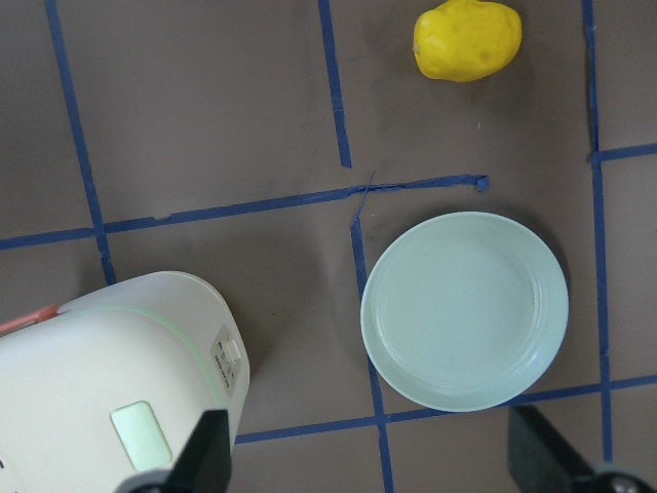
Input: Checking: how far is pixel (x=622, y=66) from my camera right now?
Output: about 43.9 cm
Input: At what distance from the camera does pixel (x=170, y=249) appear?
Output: about 46.1 cm
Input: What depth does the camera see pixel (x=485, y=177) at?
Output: about 45.4 cm
